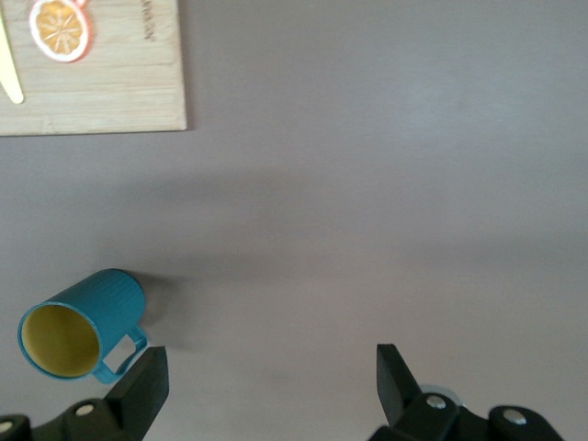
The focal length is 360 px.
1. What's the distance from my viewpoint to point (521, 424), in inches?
I'd estimate 3.6 inches.
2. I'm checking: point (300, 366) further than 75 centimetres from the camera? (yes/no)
No.
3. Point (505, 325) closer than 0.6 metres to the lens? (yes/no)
Yes.
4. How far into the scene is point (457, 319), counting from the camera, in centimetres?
Around 40.1 centimetres.
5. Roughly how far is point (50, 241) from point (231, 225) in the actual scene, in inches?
8.4 inches or so.
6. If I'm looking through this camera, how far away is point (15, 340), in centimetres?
Depth: 43.8 centimetres.
